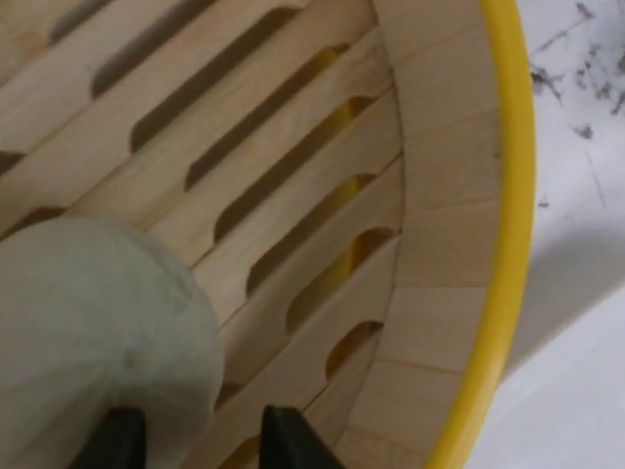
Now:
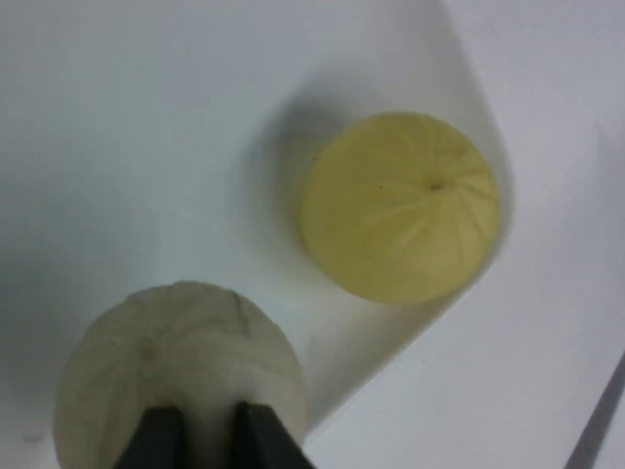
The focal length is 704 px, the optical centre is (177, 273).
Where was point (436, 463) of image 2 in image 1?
out of view
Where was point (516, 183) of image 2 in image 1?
out of view
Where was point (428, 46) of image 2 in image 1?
out of view
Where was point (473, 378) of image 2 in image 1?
out of view
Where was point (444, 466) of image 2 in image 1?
out of view
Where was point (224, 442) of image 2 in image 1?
on the gripper
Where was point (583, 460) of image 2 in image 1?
out of view
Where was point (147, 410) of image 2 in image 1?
on the gripper
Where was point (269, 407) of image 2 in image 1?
on the gripper
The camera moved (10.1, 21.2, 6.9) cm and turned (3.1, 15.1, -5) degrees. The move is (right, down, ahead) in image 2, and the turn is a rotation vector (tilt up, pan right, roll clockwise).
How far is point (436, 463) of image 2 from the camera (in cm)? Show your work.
In image 1: out of view, so can't triangulate
Depth ≈ 22.2 cm
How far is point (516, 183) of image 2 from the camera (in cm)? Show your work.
In image 1: out of view, so can't triangulate
Depth ≈ 24.6 cm
